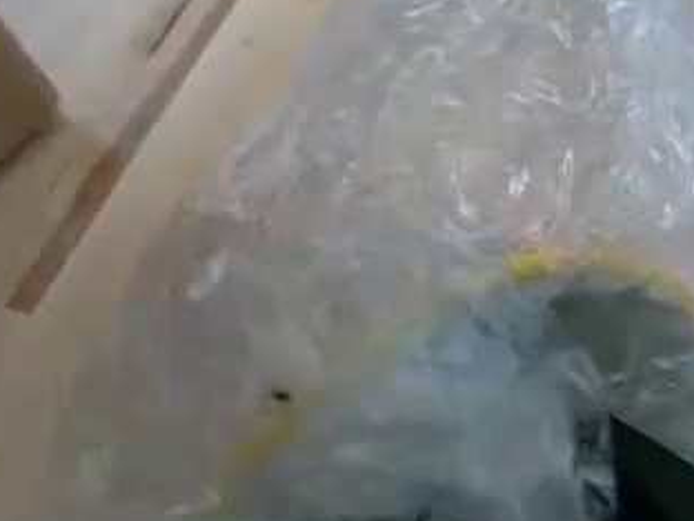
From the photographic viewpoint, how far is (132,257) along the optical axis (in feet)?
0.744

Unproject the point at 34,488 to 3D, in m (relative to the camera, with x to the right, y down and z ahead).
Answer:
(-0.079, 0.059, 0.196)

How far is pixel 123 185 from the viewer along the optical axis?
0.792 feet

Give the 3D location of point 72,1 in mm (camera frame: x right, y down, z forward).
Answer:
(-98, -94, 291)

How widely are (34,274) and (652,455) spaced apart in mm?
197

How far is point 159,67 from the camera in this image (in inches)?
10.48

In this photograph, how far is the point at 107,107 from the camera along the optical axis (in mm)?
260

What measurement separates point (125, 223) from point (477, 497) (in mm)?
181

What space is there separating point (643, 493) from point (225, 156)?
191mm

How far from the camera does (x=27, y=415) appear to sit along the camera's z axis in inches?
8.14

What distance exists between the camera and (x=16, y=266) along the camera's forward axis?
0.765 ft

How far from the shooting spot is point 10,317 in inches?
8.82

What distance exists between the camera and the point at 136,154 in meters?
0.247

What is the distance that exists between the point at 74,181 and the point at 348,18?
0.105 metres

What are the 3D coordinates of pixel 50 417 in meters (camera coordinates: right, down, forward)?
(-0.078, 0.042, 0.205)

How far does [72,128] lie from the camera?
10.17 inches
